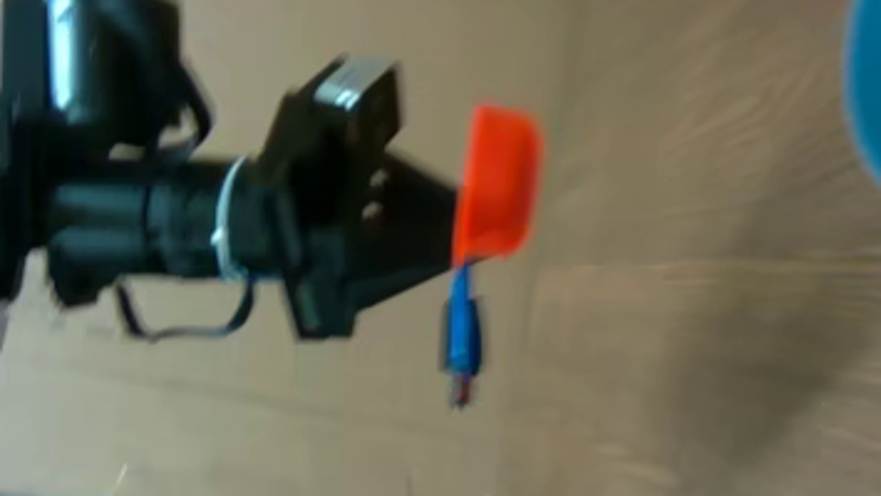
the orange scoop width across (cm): 2.8
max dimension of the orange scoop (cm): 5.9
